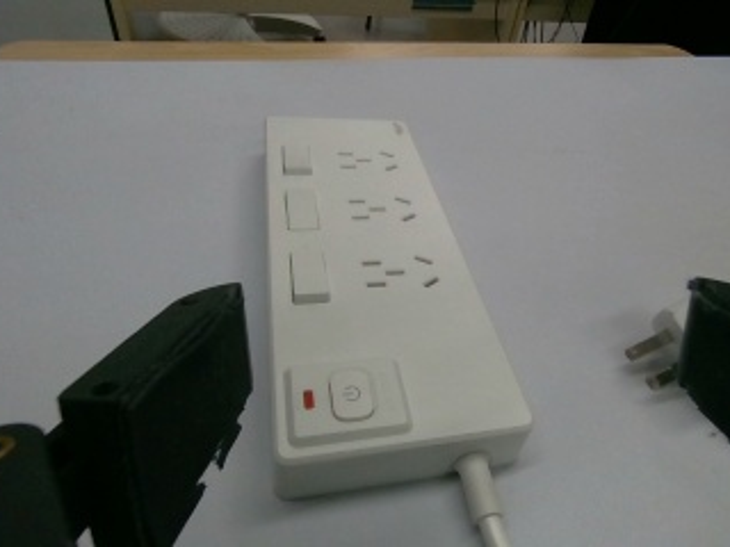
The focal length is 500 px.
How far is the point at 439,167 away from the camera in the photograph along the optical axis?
1.051 ft

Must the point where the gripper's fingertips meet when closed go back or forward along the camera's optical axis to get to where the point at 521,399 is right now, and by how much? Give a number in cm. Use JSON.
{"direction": "forward", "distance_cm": 5.6}

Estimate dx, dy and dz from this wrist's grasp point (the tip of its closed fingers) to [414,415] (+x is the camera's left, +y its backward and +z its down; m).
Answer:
(0.005, -0.050, 0.040)

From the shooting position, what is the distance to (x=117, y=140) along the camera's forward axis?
0.997 feet

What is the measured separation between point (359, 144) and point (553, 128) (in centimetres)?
18.7

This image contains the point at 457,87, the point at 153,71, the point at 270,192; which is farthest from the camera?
the point at 457,87

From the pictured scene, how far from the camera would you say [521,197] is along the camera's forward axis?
30.5 cm

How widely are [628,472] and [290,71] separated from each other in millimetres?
364

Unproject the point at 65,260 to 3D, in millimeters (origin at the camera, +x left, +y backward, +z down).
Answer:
(131, -229, -6)

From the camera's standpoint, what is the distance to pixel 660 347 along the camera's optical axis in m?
0.204

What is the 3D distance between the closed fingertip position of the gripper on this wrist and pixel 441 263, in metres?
0.106

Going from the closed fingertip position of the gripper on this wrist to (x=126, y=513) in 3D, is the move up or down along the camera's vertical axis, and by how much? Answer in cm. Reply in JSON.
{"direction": "down", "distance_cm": 2.3}

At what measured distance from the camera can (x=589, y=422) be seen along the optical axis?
189 mm

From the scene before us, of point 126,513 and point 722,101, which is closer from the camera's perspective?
point 126,513

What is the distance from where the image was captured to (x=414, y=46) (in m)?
0.542

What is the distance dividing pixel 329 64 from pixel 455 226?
0.740ft

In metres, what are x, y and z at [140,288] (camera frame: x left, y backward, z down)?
(0.096, -0.221, 0.006)

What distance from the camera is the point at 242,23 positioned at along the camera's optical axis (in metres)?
1.722

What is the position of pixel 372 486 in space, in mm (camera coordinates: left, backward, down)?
(-3, -166, 72)

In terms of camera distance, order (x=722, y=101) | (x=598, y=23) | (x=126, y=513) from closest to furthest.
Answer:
(x=126, y=513), (x=722, y=101), (x=598, y=23)

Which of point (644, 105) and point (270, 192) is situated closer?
point (270, 192)

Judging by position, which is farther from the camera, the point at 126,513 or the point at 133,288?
the point at 133,288

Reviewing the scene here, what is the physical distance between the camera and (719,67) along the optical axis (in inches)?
22.44

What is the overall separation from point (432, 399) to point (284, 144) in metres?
0.168

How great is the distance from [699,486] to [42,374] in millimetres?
244

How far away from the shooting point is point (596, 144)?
14.54 inches

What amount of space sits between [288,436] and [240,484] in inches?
1.08
